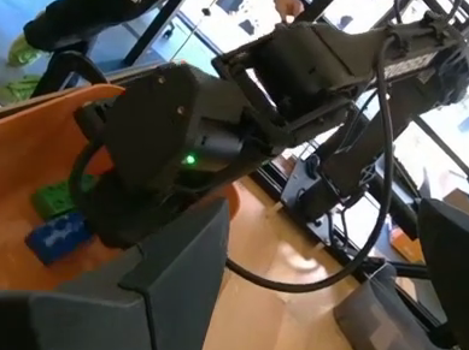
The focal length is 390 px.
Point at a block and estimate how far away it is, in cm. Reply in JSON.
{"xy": [53, 241], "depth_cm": 32.4}
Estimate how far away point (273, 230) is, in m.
0.627
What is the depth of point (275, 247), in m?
0.602
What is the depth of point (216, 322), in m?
0.427
